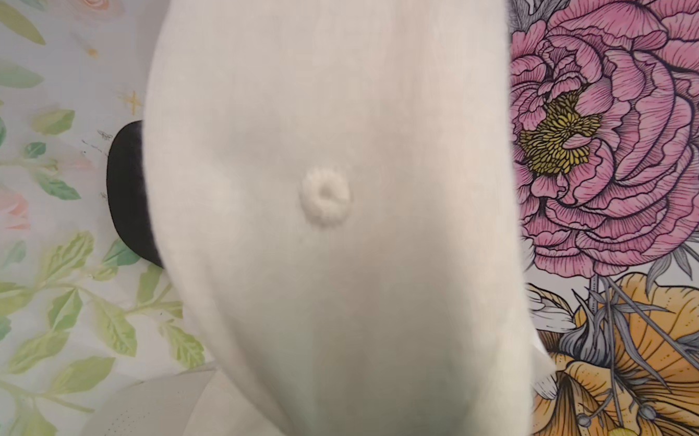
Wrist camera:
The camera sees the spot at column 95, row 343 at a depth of 0.29 metres.
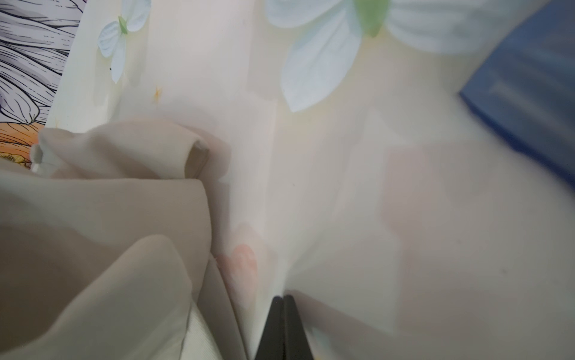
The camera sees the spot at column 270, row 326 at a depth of 0.07 metres.
